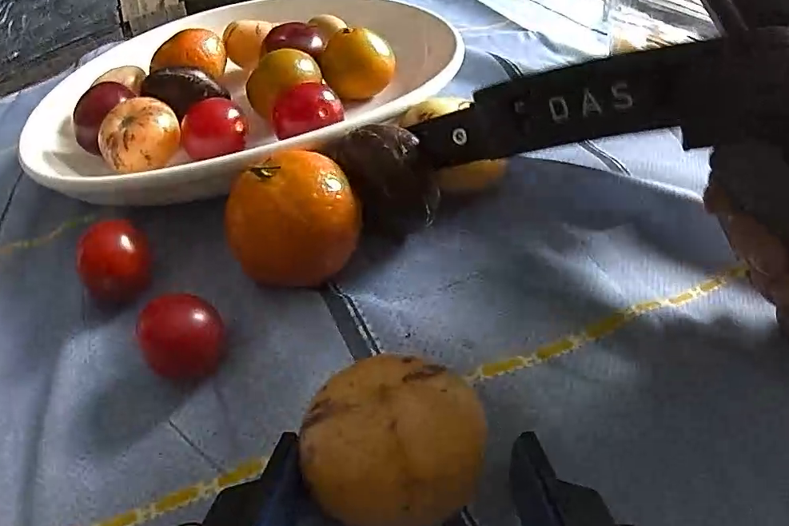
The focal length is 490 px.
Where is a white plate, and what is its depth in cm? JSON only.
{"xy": [428, 46], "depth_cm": 25.3}
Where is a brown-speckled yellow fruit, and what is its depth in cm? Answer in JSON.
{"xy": [392, 432], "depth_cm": 10.0}
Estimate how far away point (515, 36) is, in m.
0.335
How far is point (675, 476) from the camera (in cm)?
12.0
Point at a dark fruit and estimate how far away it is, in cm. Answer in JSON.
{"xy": [104, 97], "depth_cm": 19.2}
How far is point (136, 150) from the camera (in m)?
0.178
